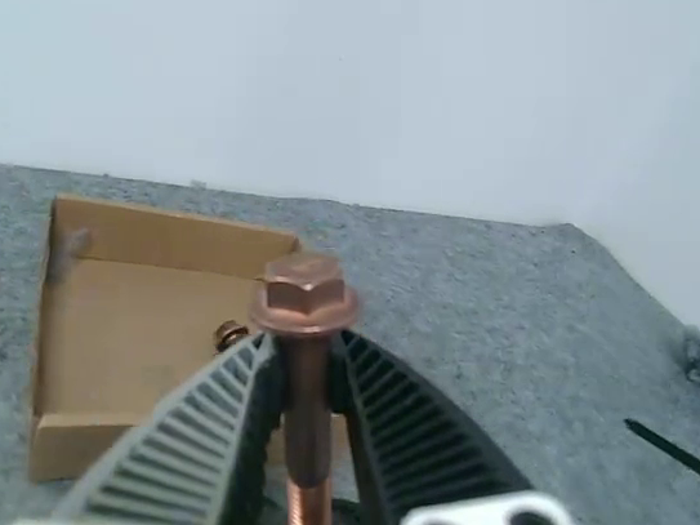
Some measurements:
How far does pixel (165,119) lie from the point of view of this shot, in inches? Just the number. 16.9
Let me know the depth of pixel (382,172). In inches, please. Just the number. 21.7
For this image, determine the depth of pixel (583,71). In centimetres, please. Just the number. 58.0
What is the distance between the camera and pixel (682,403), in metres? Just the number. 0.499
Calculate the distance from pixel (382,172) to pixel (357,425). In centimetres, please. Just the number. 47.0
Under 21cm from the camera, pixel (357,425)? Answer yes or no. Yes.
